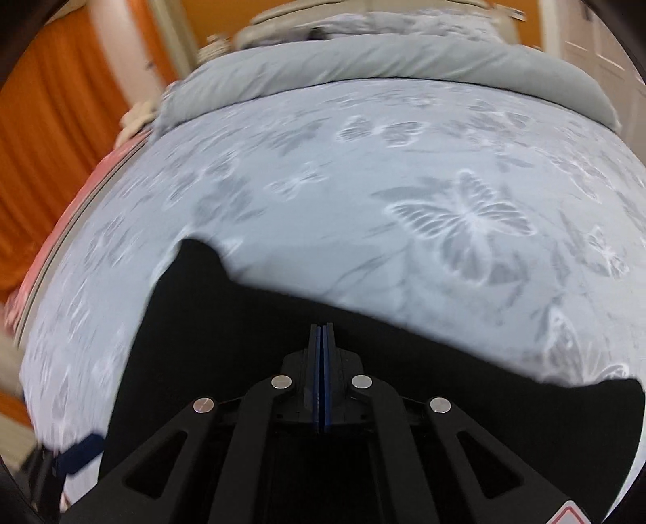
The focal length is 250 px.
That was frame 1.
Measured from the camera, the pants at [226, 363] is 14.3 cm away.
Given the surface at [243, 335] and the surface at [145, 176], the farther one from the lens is the surface at [145, 176].
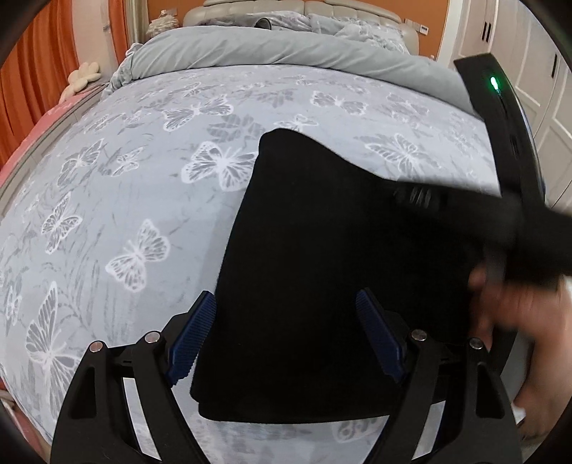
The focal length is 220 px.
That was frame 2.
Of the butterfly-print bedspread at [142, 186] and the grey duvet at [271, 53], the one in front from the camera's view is the butterfly-print bedspread.
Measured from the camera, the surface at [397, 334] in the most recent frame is 7.2 cm away.
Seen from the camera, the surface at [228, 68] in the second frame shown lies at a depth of 61.9 cm.
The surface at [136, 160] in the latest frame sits 27.2 cm from the camera.
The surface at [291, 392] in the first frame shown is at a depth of 7.7 cm.
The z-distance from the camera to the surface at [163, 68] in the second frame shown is 63.5 cm.
